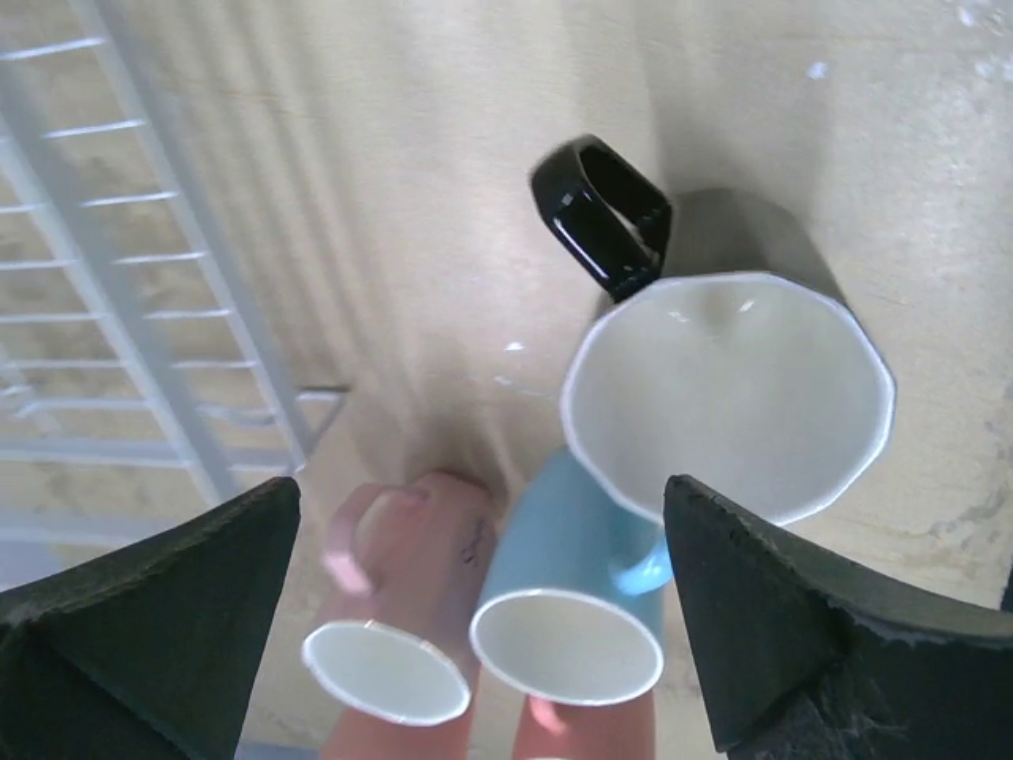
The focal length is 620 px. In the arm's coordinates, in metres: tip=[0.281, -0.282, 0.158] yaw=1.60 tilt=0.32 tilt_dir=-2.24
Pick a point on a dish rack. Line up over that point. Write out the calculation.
Dish rack: pixel (48, 182)
Spot straight below the gripper: (577, 249)
Offset right in the image ≈ -0.137 m
Offset up in the image ≈ 0.051 m
Image right, in the arm's axes = (cos(yaw), sin(yaw)) = (cos(1.60), sin(1.60)) = (-0.029, 1.000)
Image up, in the arm's axes = (-sin(yaw), cos(yaw)) = (-1.000, -0.029)
Move = offset right × image right + offset up × image up = -0.137 × (-0.029, 1.000) + 0.051 × (-1.000, -0.029) = (-0.047, -0.138) m
New position = tip + move = (0.281, -0.282) + (-0.047, -0.138) = (0.234, -0.420) m
Distance to move = √((-0.047)² + (-0.138)²) = 0.146 m
Lined up before moving (within 0.02 m)? 0.146 ≥ 0.02, so no
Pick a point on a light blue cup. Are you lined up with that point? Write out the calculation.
Light blue cup: pixel (567, 626)
Spot straight below the gripper: (577, 249)
Offset right in the image ≈ 0.018 m
Offset up in the image ≈ -0.167 m
Image right, in the arm's axes = (cos(yaw), sin(yaw)) = (cos(1.60), sin(1.60)) = (-0.029, 1.000)
Image up, in the arm's axes = (-sin(yaw), cos(yaw)) = (-1.000, -0.029)
Move = offset right × image right + offset up × image up = 0.018 × (-0.029, 1.000) + (-0.167) × (-1.000, -0.029) = (0.166, 0.023) m
New position = tip + move = (0.281, -0.282) + (0.166, 0.023) = (0.447, -0.259) m
Distance to move = √(0.166² + 0.023²) = 0.168 m
Lined up (within 0.02 m)? 0.168 ≥ 0.02, so no
